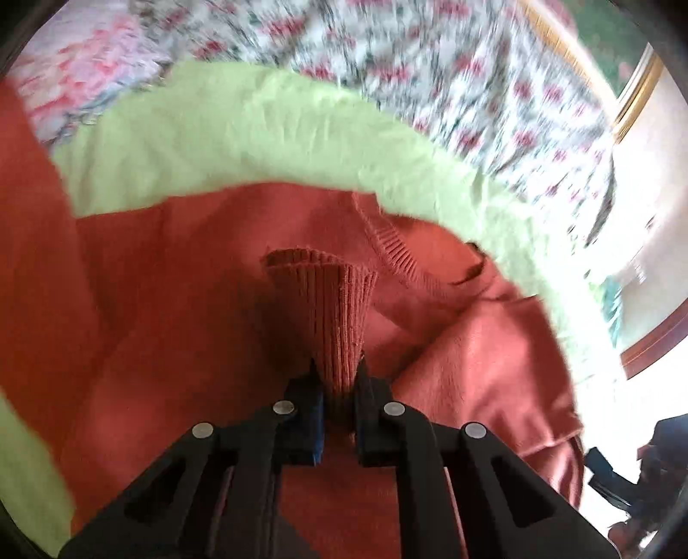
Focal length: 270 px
The spot at x=241, y=257 is how far from the camera? In centimeters, please. Number only. -> 15.8
How far does the camera sit from the spot at x=285, y=81? In centimeters, please. Number only. -> 28.2
How far does the camera sit from the spot at x=242, y=91? In centimeters, please. Number only. -> 24.8
Relative to the camera, is the spot at x=181, y=160 farther off than the spot at x=227, y=121? Write 1 for yes and 0 for no. -> 0
